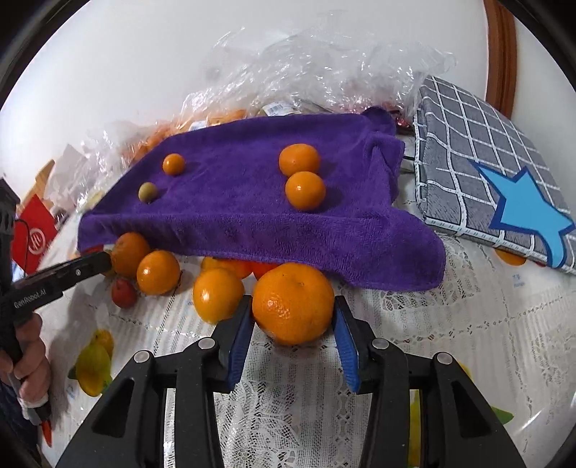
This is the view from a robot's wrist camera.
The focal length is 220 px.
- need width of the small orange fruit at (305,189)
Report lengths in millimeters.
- 32 millimeters
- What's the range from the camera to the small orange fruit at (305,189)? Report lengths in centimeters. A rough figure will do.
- 16 centimeters
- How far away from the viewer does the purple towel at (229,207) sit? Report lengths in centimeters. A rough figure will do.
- 20 centimeters
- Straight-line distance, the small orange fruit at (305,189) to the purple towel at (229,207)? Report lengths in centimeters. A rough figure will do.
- 8 centimeters
